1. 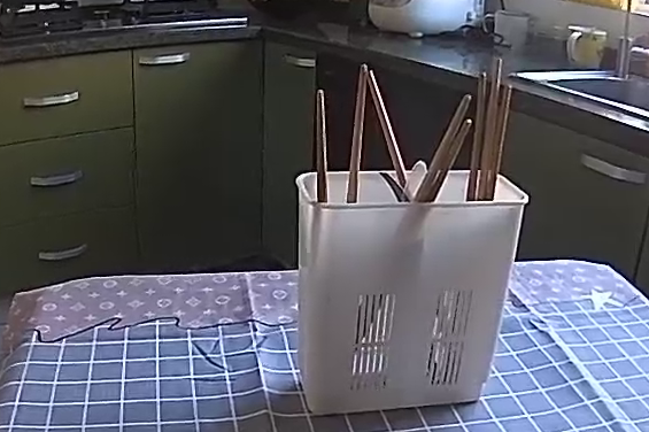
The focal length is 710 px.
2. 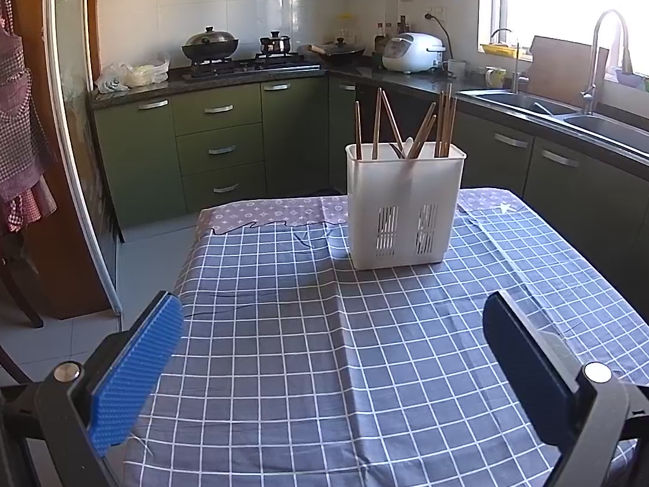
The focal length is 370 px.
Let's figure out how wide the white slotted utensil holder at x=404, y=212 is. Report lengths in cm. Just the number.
14.0
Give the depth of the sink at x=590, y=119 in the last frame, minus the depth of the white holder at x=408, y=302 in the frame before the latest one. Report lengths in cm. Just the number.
63.1
